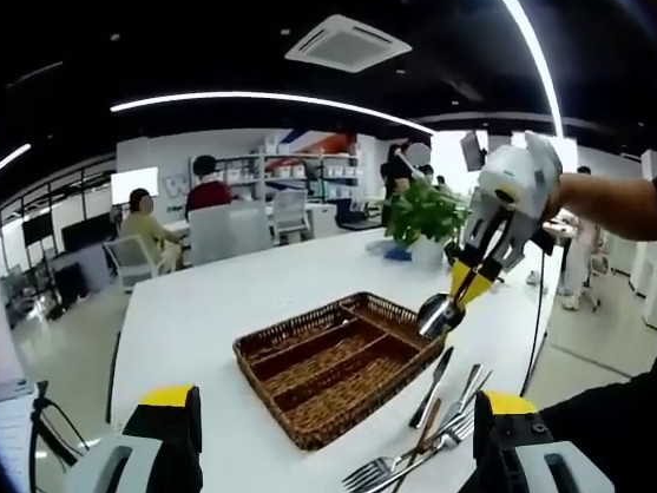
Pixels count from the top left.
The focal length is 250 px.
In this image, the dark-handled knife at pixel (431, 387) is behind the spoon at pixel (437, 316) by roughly 115 mm.
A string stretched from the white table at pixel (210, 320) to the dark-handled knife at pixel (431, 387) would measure 543 mm.
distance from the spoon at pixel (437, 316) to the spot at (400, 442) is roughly 193 mm
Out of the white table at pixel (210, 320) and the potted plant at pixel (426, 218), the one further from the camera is the potted plant.
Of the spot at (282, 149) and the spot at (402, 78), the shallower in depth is the spot at (402, 78).
